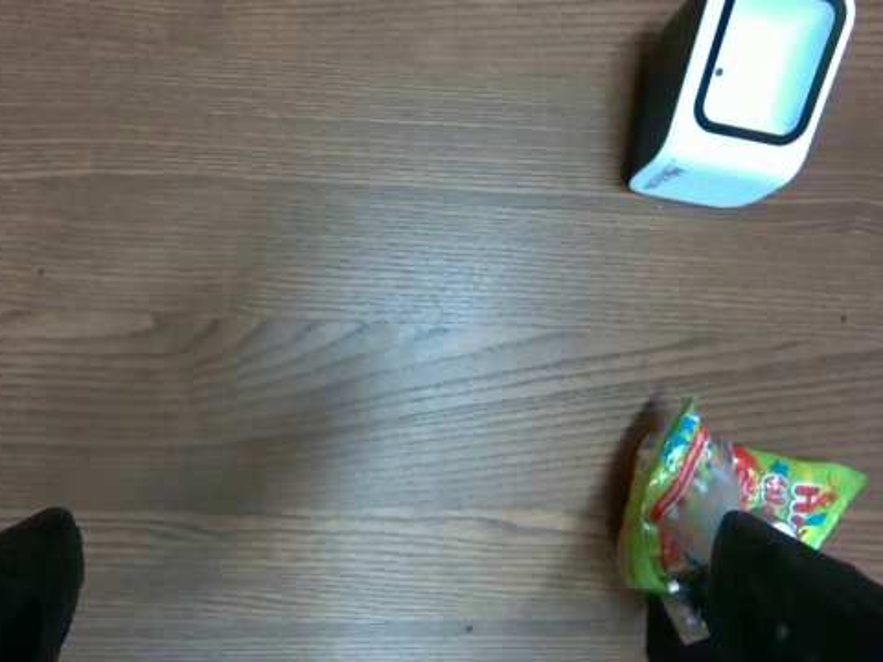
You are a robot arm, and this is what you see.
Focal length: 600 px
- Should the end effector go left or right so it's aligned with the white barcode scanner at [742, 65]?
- Right.
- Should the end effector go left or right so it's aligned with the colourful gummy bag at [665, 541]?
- Right.
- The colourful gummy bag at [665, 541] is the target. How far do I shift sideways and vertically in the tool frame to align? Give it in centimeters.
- 16.4 centimeters to the right, then 19.3 centimeters down.
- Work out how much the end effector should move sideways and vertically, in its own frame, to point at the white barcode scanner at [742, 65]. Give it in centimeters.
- 20.3 centimeters to the right, then 6.1 centimeters up.
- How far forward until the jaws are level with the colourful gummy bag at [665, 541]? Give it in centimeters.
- 19.1 centimeters.
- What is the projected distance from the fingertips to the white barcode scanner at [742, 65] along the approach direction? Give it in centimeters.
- 30.2 centimeters.
